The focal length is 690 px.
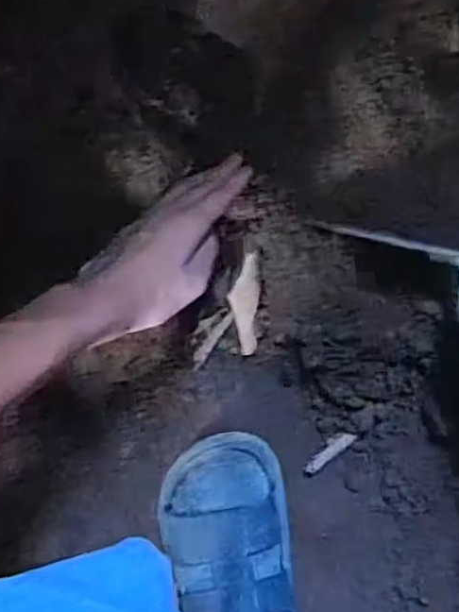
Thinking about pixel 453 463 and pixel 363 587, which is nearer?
pixel 453 463

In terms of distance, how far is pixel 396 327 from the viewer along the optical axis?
55.5 cm

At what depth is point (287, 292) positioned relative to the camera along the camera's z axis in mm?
571

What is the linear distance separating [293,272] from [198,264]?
0.346 ft

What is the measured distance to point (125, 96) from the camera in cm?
48.3

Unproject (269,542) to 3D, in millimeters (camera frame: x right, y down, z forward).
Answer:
(33, 193, 566)

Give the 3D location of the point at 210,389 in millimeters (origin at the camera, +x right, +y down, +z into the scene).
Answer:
(-16, 72, 599)

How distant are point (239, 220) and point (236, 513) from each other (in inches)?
9.40

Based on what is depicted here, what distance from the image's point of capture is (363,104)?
0.565 metres

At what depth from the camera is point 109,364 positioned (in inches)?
22.45

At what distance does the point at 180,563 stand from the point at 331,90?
1.330ft

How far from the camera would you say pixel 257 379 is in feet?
1.981

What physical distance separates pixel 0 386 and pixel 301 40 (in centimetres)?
35.6

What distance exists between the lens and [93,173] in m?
0.492

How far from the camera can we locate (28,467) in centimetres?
55.5

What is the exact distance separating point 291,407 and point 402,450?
0.106 metres

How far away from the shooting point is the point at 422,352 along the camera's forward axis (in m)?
0.561

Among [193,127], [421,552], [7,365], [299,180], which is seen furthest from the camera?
[421,552]

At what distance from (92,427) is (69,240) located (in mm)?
174

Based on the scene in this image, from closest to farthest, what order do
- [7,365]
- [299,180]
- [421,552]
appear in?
[7,365], [299,180], [421,552]

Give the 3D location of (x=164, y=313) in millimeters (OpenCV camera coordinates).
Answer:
(-44, 5, 471)

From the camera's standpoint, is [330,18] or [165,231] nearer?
[165,231]
